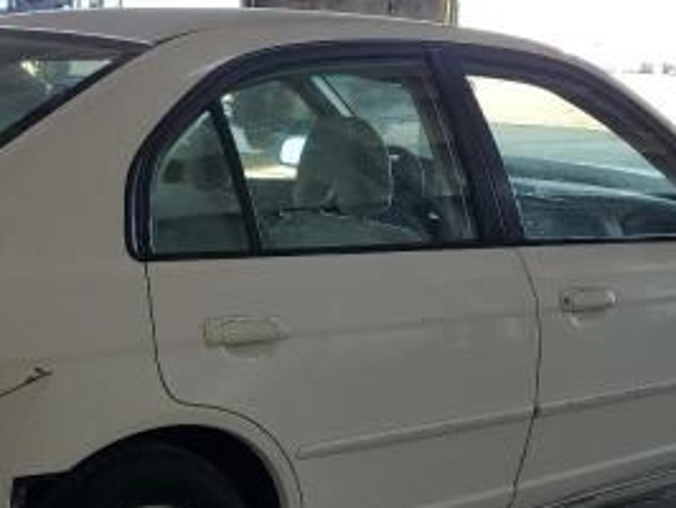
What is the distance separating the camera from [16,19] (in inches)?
137

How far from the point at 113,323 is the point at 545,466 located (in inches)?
55.5

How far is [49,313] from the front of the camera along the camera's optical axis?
2.38 m

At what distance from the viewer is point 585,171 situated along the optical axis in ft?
12.4

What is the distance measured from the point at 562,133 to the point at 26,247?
186cm

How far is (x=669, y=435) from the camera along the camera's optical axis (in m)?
3.76

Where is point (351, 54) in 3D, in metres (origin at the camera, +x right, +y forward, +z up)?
(0.03, 3.12, 0.47)

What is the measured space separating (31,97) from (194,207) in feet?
1.42

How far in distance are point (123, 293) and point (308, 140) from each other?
2.54 ft

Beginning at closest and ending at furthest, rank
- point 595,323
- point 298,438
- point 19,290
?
1. point 19,290
2. point 298,438
3. point 595,323

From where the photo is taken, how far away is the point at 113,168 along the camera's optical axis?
256cm

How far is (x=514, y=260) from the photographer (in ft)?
10.6

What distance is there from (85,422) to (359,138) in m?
1.12

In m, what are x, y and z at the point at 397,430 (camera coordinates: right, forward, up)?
(0.14, 2.98, -0.41)

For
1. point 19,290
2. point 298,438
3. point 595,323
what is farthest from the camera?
point 595,323

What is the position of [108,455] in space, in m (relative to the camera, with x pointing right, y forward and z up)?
(-0.46, 2.50, -0.40)

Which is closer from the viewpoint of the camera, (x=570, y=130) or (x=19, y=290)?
(x=19, y=290)

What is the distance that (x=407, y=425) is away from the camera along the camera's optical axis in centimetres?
300

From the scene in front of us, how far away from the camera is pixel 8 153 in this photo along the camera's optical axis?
2481mm

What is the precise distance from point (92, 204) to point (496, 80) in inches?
52.1

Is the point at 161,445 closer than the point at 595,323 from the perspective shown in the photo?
Yes

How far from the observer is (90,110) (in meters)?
2.62
